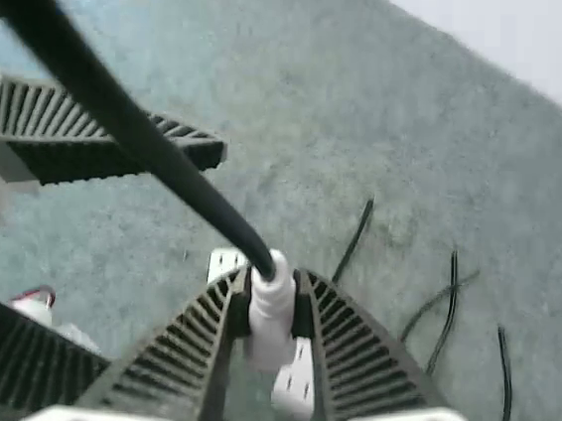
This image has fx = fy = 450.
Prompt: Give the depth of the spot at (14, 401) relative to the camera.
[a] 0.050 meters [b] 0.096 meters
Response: [b] 0.096 meters

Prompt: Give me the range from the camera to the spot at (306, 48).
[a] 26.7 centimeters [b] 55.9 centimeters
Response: [b] 55.9 centimeters

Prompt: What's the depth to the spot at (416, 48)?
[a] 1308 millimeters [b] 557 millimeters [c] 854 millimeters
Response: [b] 557 millimeters

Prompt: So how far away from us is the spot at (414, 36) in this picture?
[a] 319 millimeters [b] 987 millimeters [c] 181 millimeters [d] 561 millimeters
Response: [d] 561 millimeters

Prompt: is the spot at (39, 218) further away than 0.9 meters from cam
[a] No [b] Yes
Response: [a] No

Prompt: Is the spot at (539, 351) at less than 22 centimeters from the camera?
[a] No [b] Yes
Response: [a] No

